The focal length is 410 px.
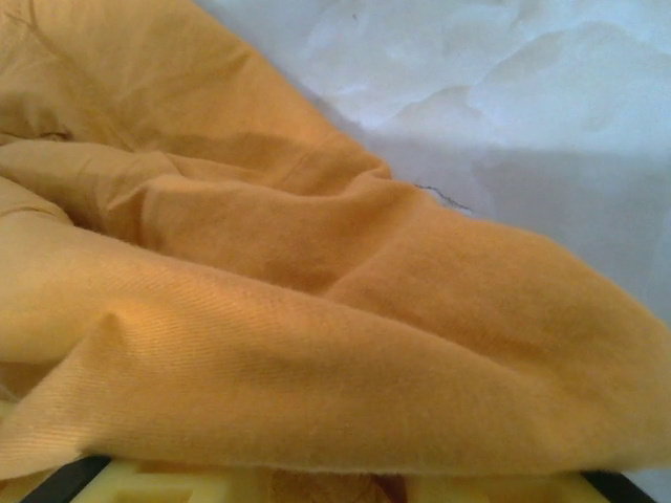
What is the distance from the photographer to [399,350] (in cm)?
6.8

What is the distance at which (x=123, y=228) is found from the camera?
0.11m

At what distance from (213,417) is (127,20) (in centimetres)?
14.1

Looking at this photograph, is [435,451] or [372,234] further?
[372,234]

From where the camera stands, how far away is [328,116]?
12.1 centimetres

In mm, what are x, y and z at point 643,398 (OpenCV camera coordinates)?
(51, 24, 68)

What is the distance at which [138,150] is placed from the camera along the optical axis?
0.14m

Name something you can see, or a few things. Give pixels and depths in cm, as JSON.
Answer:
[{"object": "t-shirt", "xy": [316, 346], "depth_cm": 6.7}]

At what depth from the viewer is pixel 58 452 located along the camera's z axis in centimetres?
6.6

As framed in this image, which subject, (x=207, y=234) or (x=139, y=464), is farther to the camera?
(x=207, y=234)

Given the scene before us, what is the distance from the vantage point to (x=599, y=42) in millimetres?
96

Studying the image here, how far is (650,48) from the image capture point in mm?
92

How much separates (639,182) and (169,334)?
0.339 ft

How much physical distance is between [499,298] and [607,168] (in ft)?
0.15

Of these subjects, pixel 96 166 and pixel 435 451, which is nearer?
pixel 435 451

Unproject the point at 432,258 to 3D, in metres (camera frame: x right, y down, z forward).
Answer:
(0.019, 0.000, 0.083)

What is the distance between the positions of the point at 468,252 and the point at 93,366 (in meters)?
0.07

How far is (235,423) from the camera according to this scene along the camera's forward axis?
0.209ft
